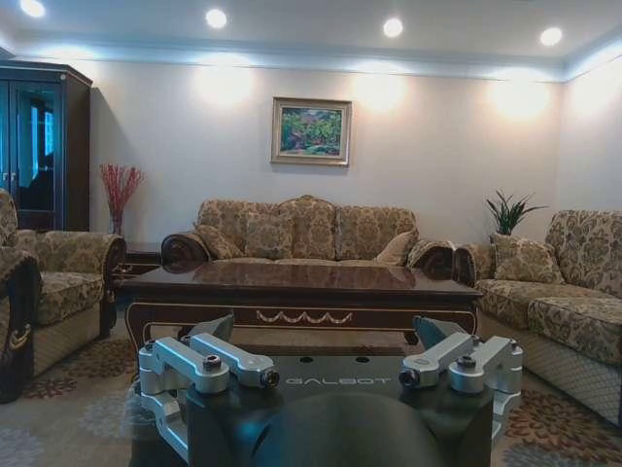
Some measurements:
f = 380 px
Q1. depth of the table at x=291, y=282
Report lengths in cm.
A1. 188.7 centimeters

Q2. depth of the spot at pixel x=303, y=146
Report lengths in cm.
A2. 383.8 centimeters

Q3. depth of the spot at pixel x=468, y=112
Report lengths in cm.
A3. 387.5 centimeters

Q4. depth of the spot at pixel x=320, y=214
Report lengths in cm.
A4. 360.8 centimeters

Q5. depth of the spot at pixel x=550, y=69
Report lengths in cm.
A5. 386.9 centimeters

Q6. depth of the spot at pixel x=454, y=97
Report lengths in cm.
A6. 386.1 centimeters

